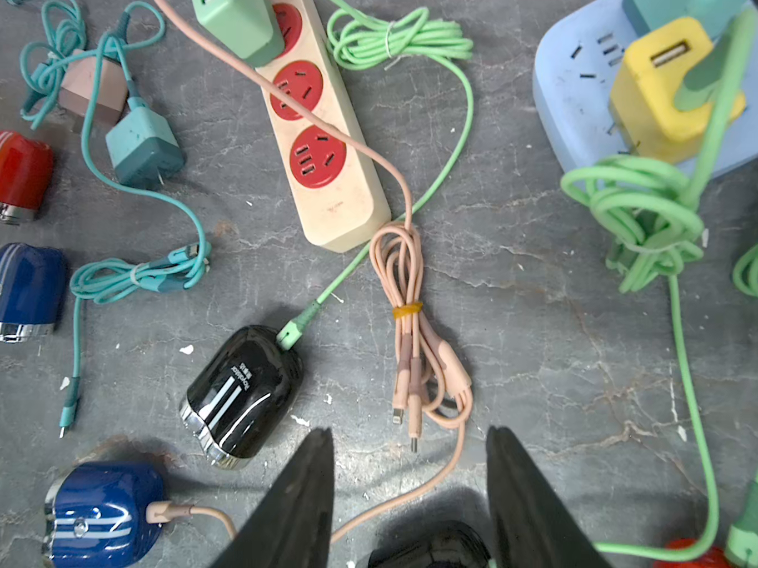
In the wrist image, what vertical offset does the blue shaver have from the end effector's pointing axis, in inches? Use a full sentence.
In the gripper's frame, the blue shaver sits relative to its pointing line, up or down, at 6.1 in down.

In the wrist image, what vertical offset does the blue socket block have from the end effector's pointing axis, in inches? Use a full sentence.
In the gripper's frame, the blue socket block sits relative to its pointing line, up or down, at 2.5 in up.

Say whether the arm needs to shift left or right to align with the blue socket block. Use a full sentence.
To grasp the blue socket block, the jaws have to slide right.

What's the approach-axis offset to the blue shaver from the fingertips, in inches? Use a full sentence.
Along the gripper's pointing direction, the blue shaver lies ahead of the fingertips by 2.6 in.

